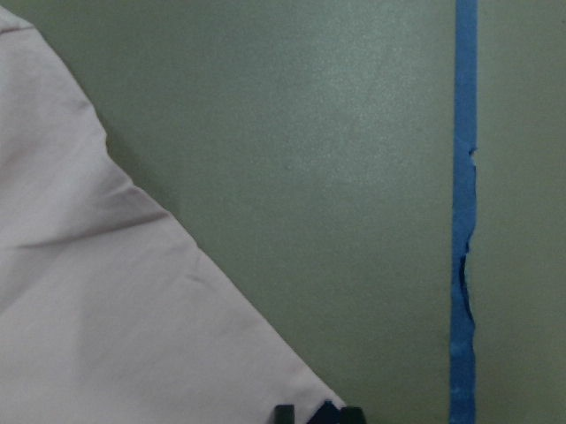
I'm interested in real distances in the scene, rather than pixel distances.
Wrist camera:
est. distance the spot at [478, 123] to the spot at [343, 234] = 7.8 cm.
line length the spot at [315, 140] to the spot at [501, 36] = 10.1 cm.
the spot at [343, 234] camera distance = 16.8 cm.
